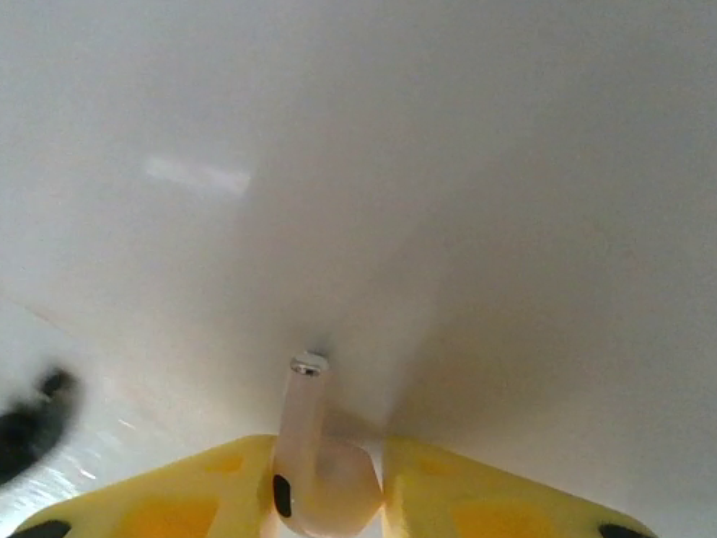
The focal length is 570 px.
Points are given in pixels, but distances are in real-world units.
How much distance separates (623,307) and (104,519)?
2.55 inches

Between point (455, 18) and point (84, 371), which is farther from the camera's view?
point (84, 371)

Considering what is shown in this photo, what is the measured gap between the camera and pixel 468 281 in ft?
0.230

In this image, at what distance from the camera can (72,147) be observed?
6.9cm

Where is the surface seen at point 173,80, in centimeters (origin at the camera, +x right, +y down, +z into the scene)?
(-2.0, -2.1, 6.1)

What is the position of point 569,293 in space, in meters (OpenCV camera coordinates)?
(0.025, 0.003, 0.068)

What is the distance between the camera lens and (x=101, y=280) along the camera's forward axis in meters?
0.082

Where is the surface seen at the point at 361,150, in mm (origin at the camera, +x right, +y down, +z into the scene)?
(0, -13, 62)

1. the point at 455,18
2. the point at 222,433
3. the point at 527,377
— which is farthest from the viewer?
the point at 222,433

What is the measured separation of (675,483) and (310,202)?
0.221 feet

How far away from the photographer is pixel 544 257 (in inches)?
2.60

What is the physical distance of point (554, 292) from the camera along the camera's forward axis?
0.069 metres

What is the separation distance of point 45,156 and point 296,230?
0.034 m

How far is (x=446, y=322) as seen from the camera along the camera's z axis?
7.5cm

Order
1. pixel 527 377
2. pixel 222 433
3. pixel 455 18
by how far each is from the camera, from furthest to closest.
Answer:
pixel 222 433, pixel 527 377, pixel 455 18

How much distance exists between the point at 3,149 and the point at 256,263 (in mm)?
36

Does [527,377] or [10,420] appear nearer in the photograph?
[527,377]

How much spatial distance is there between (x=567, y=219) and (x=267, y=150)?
34 millimetres

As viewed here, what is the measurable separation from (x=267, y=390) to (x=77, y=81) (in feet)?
0.172

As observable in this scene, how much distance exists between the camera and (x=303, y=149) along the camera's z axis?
0.063 metres

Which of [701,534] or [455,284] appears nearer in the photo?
[455,284]

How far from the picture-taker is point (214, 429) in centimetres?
10.0

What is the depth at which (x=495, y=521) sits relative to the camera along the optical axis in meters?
0.073
